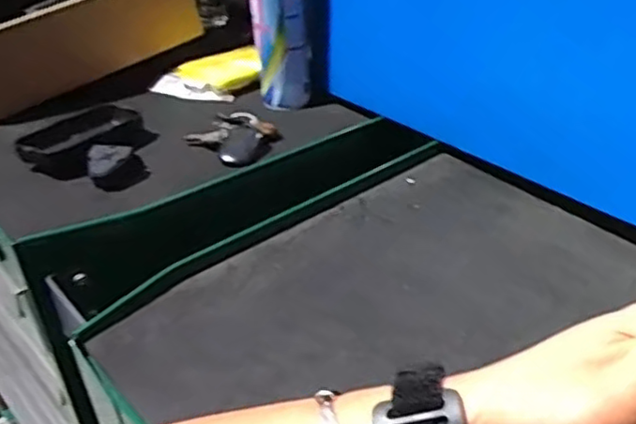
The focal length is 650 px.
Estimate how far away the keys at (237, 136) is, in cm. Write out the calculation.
Endpoints: (183, 138), (279, 138)
True span ≈ 9.3 cm
Span in pixels = 279 - 183 = 96 px
Depth = focal length * true span / span in pixels = 650 * 9.3 / 96 = 63.0 cm
